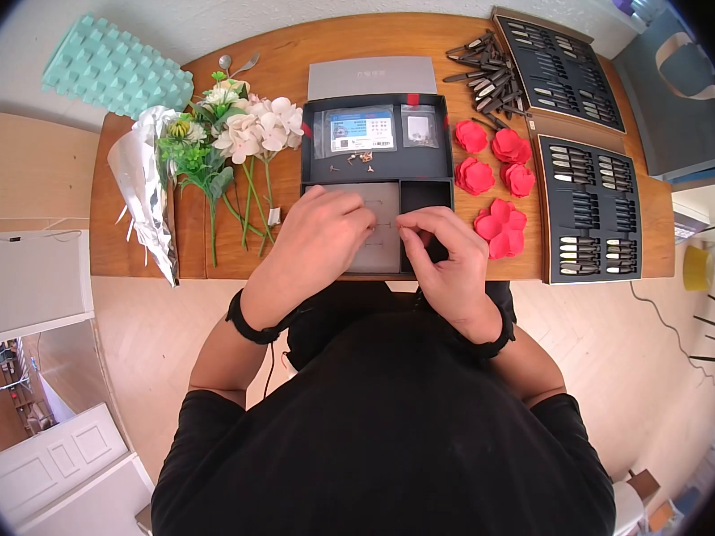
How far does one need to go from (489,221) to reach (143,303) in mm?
1715

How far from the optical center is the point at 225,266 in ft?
1.374

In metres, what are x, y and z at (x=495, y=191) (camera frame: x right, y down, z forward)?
(0.200, -0.109, 0.351)

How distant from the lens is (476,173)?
337 millimetres

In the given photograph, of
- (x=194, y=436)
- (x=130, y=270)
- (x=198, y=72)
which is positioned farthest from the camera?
(x=130, y=270)

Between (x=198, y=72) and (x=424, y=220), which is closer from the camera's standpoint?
(x=424, y=220)

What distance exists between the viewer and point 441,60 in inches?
13.30

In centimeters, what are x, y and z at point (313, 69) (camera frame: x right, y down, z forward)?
(-6.3, -30.5, 33.9)

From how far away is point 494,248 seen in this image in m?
0.352

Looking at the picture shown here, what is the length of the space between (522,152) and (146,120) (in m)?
0.598

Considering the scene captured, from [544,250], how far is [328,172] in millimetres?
338

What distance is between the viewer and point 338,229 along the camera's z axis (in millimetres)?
262

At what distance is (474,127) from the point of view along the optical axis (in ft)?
1.086

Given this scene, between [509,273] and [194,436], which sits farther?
[509,273]

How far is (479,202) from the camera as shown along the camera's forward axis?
356mm

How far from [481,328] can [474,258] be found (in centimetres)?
10.2

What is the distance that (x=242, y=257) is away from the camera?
41.3 cm

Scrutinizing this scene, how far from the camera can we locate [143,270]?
1.463 feet

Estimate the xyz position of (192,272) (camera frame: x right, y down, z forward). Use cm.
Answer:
(-29.5, 0.8, 43.0)

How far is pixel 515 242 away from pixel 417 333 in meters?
0.195

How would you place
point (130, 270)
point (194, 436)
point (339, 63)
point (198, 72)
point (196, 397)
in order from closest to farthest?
point (194, 436) < point (196, 397) < point (339, 63) < point (198, 72) < point (130, 270)

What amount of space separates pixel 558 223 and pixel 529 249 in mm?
62

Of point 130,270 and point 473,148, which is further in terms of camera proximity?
point 130,270
